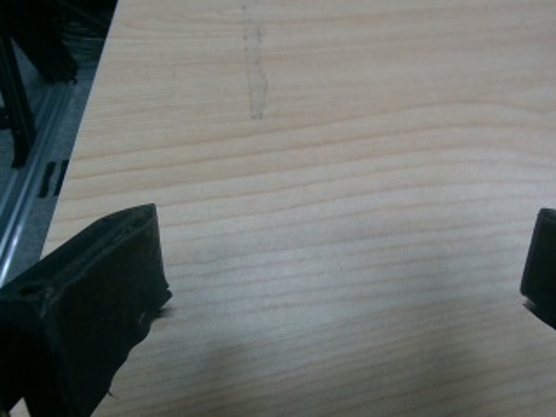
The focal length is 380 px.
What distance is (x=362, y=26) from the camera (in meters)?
0.194

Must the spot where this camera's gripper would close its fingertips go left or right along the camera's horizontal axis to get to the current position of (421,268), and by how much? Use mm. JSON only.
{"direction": "right", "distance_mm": 27}

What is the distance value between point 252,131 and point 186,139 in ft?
0.094

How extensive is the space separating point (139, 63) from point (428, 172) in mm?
156

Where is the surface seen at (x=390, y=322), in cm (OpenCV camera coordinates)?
(3.3, 3.3, 10.8)

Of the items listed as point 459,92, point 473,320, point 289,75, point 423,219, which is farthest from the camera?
point 289,75

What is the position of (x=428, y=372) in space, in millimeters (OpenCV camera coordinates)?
(41, 45, 99)

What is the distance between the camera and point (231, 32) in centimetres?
20.8

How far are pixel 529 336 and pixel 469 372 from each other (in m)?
0.021

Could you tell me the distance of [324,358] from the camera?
10.5cm

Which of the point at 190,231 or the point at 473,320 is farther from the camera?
the point at 190,231

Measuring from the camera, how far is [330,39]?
0.192m

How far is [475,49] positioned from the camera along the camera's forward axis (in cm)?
17.2

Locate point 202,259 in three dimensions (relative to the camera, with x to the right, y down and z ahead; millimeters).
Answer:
(-25, 17, 130)

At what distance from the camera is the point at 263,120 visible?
0.544ft

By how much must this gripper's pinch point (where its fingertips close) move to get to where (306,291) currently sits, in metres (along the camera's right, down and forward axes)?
(-0.010, 0.018, 0.005)

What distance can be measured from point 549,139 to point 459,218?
5.4 cm

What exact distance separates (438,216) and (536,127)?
6.1 centimetres

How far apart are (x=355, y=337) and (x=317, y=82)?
0.386 ft

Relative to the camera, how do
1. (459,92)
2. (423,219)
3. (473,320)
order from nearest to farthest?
1. (473,320)
2. (423,219)
3. (459,92)

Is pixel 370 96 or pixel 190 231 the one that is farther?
pixel 370 96

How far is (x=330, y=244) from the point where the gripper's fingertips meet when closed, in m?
0.014

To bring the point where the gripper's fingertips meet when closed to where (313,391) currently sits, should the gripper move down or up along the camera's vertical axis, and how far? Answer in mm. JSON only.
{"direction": "down", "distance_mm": 42}

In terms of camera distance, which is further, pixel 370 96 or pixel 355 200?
pixel 370 96

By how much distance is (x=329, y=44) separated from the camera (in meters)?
0.190

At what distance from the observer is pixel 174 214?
0.143 metres

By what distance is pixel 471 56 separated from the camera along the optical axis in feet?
0.558
